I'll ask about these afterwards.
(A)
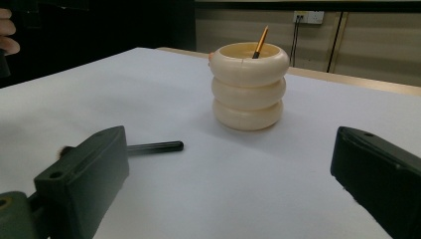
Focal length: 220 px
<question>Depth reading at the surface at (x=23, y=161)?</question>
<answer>~27.1 centimeters</answer>
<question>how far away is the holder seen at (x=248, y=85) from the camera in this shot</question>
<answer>~25.5 centimeters</answer>
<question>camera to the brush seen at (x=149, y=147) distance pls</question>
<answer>~26.6 centimeters</answer>
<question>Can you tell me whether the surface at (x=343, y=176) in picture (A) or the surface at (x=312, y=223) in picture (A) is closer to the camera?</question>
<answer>the surface at (x=343, y=176) in picture (A)</answer>
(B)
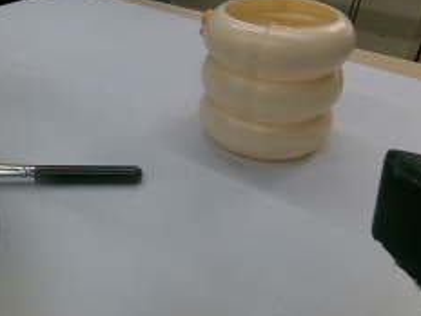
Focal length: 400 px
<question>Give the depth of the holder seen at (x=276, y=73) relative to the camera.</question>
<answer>~25.5 centimeters</answer>
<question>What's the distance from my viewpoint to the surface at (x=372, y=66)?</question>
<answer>~50.9 centimeters</answer>
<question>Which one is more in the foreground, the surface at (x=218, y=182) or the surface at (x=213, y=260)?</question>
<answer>the surface at (x=213, y=260)</answer>
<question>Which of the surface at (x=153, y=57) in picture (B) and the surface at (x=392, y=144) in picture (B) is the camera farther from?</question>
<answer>the surface at (x=153, y=57) in picture (B)</answer>
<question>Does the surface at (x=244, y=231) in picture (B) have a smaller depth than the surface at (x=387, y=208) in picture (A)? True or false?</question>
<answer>false</answer>
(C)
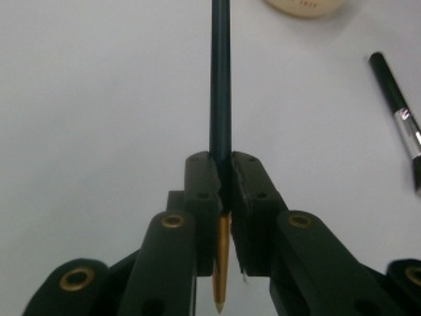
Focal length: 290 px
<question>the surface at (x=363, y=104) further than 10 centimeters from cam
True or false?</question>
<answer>true</answer>
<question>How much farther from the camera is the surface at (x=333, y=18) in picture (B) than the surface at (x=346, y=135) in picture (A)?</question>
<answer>20.5 centimeters</answer>
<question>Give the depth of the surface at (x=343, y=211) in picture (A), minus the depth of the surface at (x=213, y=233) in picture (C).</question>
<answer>11.2 centimeters</answer>
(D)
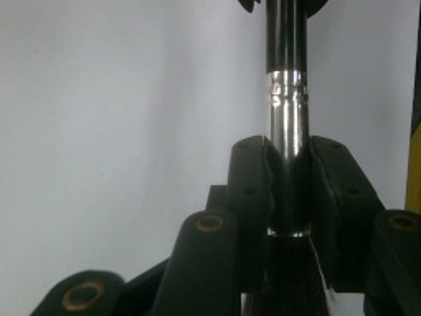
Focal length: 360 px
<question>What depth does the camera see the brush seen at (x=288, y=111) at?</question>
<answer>~9.3 centimeters</answer>
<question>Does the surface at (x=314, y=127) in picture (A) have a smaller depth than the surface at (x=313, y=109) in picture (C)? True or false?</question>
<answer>false</answer>
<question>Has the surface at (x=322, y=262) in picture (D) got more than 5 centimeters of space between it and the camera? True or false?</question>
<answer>true</answer>
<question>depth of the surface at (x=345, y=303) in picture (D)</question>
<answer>~15.4 centimeters</answer>
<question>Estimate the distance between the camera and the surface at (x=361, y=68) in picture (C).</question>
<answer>~28.7 centimeters</answer>
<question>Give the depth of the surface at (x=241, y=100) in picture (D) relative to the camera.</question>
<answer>~16.8 centimeters</answer>
